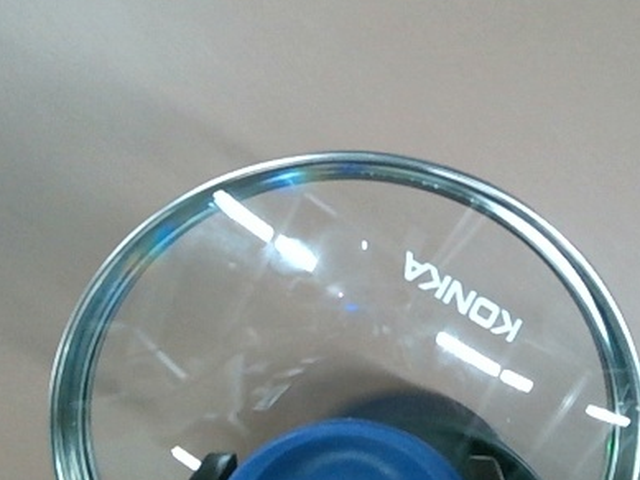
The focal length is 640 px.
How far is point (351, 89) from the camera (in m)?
0.401
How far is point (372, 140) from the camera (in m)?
0.405
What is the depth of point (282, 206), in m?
0.346
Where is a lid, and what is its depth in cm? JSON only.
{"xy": [292, 255], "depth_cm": 36.0}
